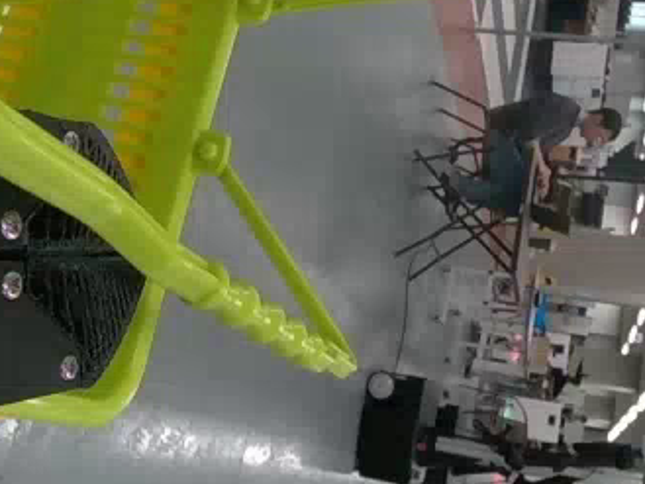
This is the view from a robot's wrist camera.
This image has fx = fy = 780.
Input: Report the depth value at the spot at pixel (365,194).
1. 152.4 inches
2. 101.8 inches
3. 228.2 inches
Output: 1
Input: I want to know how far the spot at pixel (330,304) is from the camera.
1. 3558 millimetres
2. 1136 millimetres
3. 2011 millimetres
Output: 1
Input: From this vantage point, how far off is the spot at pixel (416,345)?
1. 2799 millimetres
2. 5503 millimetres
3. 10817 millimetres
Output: 2
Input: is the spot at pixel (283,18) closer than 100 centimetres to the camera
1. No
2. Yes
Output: 1
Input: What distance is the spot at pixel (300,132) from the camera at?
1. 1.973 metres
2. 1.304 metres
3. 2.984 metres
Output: 3
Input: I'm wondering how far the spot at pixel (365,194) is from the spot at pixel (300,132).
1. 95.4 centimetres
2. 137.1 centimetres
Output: 1
